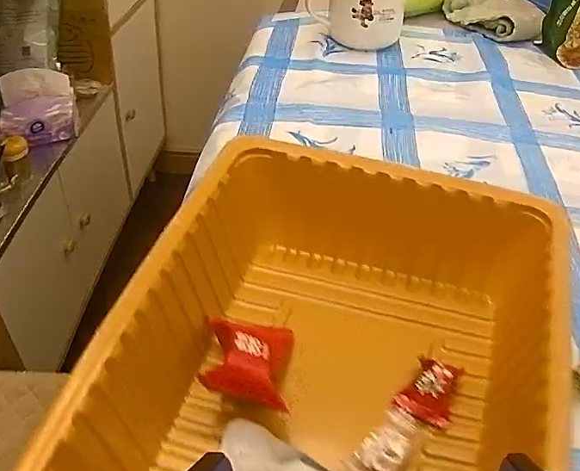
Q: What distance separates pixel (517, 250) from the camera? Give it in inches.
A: 14.8 inches
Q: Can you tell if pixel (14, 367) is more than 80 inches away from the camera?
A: no
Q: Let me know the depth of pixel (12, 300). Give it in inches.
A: 37.0 inches
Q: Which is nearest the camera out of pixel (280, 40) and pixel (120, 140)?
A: pixel (280, 40)
